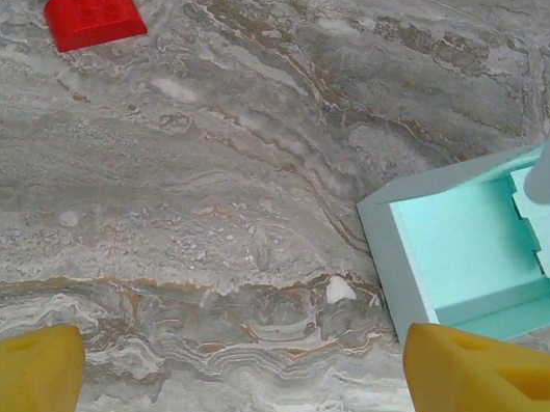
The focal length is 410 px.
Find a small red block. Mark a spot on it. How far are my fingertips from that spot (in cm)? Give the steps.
Where the fingertips would meet: at (242, 348), depth ≈ 9.3 cm
Small red block: at (99, 14), depth ≈ 27.2 cm
Ahead = object depth - fingertip depth = 27.2 - 9.3 = 17.9 cm
Right of the fingertips ≈ -9.4 cm
Down from the fingertips ≈ -15.7 cm
Distance = sqrt(ahead^2 + right^2 + down^2) = sqrt(17.9^2 + (-9.4)^2 + (-15.7)^2) = 25.6 cm
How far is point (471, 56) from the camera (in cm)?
37.7
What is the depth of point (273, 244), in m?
0.274
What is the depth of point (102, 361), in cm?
22.8
